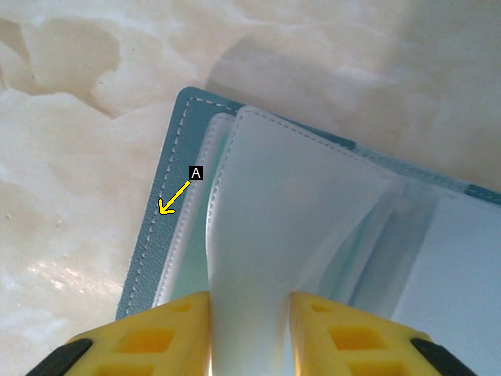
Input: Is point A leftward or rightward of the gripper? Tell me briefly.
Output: It's left for point A.
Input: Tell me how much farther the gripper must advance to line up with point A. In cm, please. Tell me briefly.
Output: Roughly 2.1cm.
